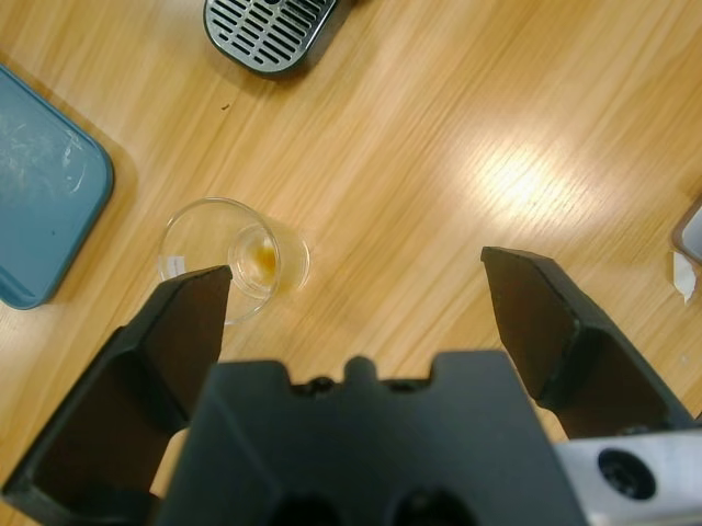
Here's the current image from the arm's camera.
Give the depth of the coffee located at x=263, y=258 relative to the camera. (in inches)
Along the camera's viewing axis, the coffee located at x=263, y=258 is 10.3 in out.

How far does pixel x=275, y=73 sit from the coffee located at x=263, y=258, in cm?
The straight-line distance between the coffee located at x=263, y=258 and pixel x=275, y=73 is 13.1 cm.

